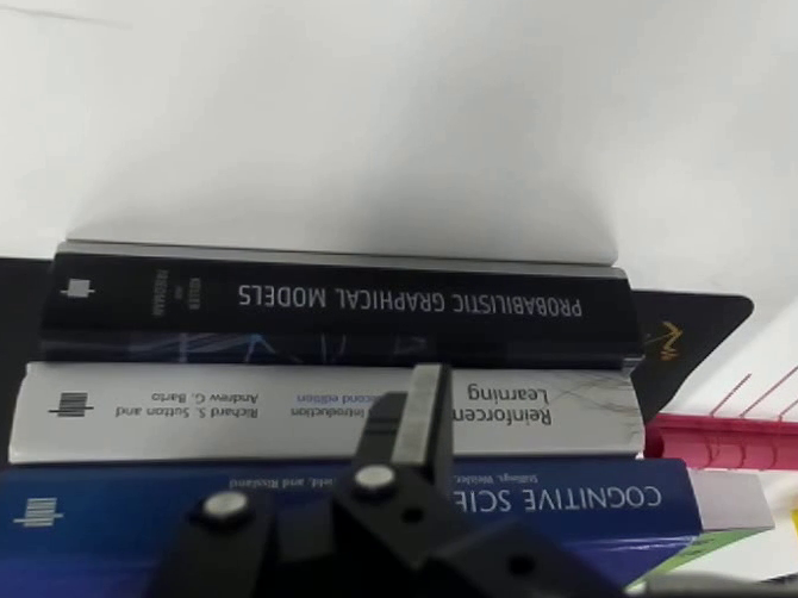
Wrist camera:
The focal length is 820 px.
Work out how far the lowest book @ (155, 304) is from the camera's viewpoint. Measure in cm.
30.4
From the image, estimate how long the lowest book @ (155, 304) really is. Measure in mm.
236
